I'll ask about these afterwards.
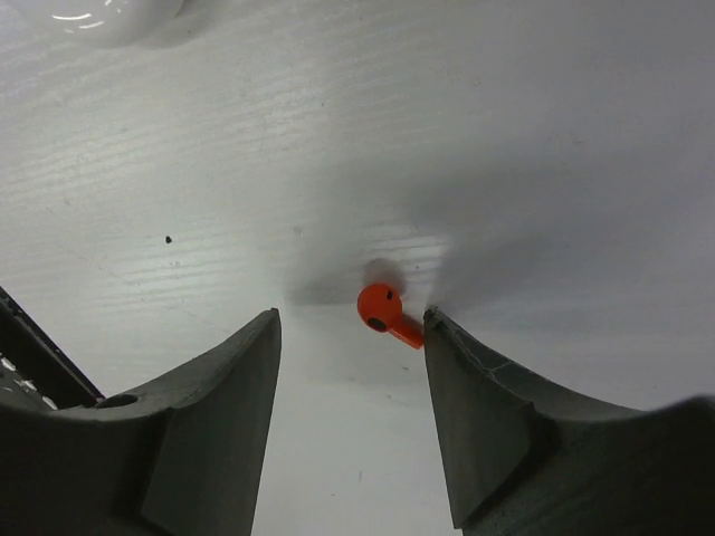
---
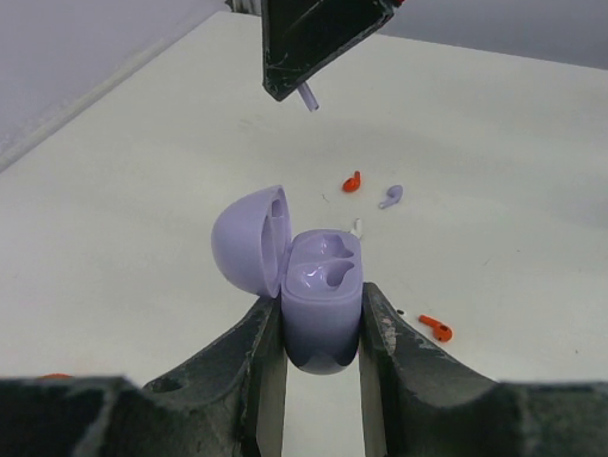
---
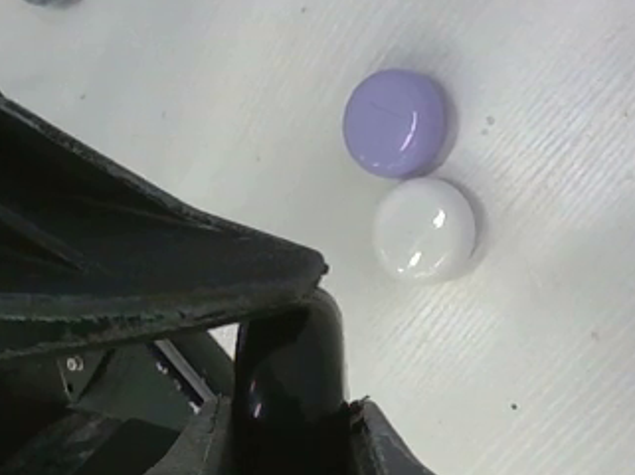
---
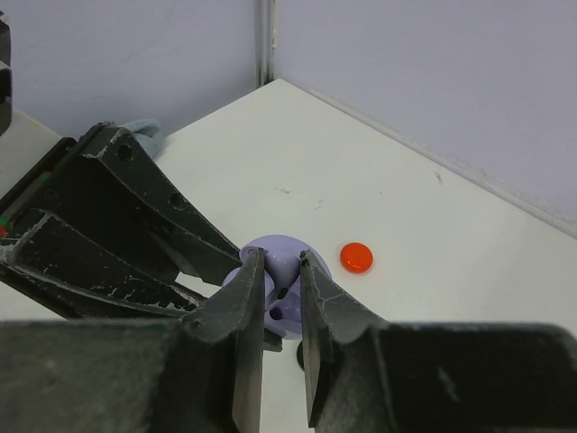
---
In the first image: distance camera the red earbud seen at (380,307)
approximately 0.143 metres

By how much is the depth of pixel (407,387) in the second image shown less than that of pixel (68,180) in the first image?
0.075 metres

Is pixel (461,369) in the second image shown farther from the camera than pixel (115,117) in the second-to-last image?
no

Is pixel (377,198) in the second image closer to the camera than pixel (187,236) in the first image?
no

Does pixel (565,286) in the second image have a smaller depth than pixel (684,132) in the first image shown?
no

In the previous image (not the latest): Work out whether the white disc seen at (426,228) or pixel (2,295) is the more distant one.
the white disc seen at (426,228)

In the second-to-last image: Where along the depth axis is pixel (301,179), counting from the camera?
approximately 0.408 metres

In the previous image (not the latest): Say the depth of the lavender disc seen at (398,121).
approximately 0.356 metres

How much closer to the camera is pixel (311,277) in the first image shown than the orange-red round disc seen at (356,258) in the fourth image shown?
0.368 metres

